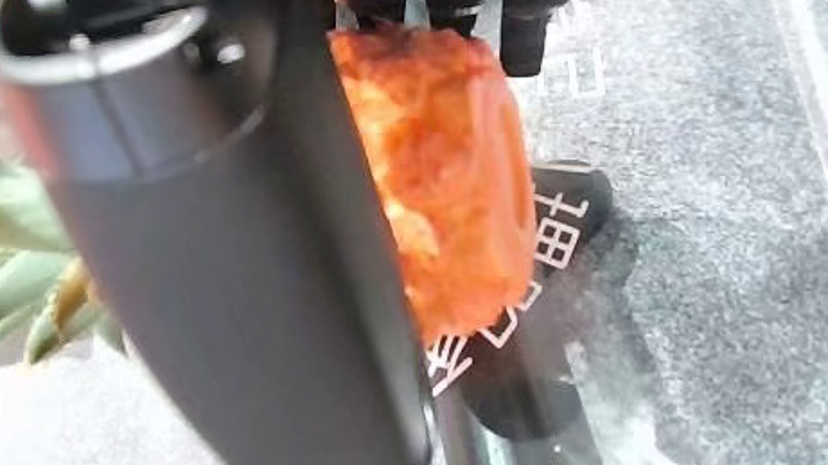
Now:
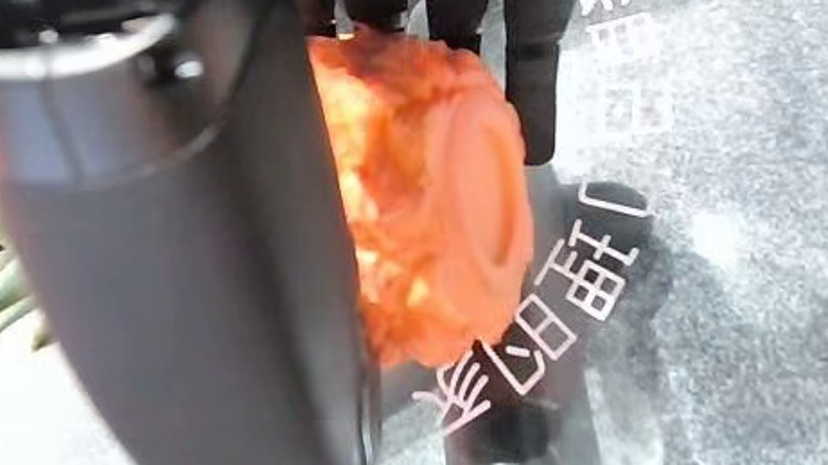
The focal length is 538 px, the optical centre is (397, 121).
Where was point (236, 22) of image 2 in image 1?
moved
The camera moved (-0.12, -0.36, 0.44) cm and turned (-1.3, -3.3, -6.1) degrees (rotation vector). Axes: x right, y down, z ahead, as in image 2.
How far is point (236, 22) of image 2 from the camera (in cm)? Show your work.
Match in image 1: it moved, so can't triangulate
Depth ~ 6.0 cm
